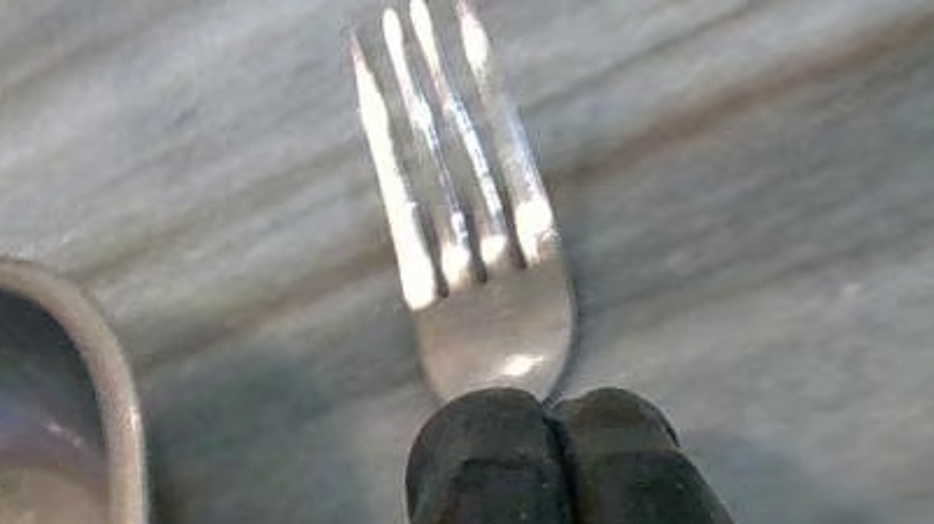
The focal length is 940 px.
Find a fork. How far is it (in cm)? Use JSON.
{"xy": [487, 292], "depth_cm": 13.1}
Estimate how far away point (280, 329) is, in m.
0.149
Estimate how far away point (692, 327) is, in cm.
11.5
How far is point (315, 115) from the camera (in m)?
0.183
